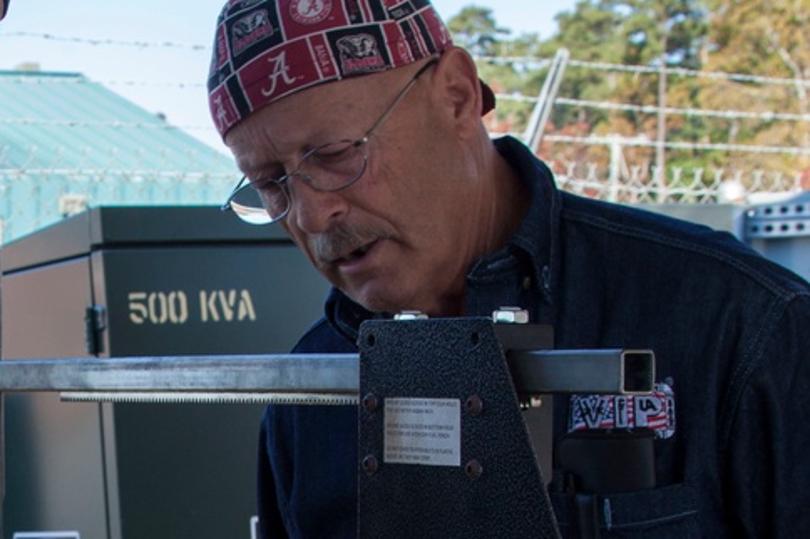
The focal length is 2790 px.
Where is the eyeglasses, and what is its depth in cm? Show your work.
Location: (317, 166)
Edge pixels: (245, 218), (440, 59)
Apparent size = √((440 − 245)² + (218 − 59)²) = 252 px
Actual size ≈ 19.7 cm
Depth = focal length × actual size / apparent size = 2790 × 19.7 / 252 = 218.1 cm
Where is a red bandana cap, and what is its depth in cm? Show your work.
Location: (320, 30)
Edge pixels: (211, 61), (429, 0)
Apparent size = √((429 − 211)² + (61 − 0)²) = 226 px
Actual size ≈ 17.4 cm
Depth = focal length × actual size / apparent size = 2790 × 17.4 / 226 = 214.8 cm
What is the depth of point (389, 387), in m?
1.60
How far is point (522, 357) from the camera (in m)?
1.53
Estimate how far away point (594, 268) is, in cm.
211.2
